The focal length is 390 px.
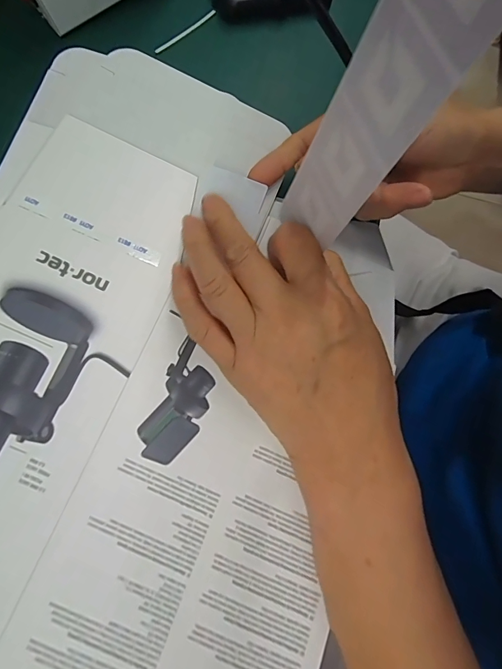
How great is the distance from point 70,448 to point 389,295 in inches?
8.05

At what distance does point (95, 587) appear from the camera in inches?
9.06

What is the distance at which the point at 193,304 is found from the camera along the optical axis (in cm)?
20.3

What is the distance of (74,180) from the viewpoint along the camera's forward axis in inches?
8.60

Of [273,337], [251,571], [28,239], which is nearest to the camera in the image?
[273,337]

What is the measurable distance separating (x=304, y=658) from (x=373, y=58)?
0.912 ft

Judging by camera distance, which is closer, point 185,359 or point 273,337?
point 273,337

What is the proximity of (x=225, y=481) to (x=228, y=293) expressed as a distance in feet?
0.356

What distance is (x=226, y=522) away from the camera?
9.46 inches

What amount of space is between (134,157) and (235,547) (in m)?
0.227

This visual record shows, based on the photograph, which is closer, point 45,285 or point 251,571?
point 45,285

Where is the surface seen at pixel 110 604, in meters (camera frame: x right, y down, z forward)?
(-0.069, 0.121, 0.230)

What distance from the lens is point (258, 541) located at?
0.796 feet

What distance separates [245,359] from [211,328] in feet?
0.073

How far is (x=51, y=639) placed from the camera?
22.6 centimetres

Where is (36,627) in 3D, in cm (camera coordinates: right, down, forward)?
(-10.2, 12.8, 22.5)

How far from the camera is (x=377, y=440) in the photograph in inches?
8.31

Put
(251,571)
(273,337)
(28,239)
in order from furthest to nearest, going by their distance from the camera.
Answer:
1. (251,571)
2. (28,239)
3. (273,337)

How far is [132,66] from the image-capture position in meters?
0.225

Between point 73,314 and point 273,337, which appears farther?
point 73,314

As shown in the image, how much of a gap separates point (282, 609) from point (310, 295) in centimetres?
16.2

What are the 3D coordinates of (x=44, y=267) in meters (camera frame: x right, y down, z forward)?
(-0.119, -0.042, 0.217)

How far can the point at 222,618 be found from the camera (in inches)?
9.41
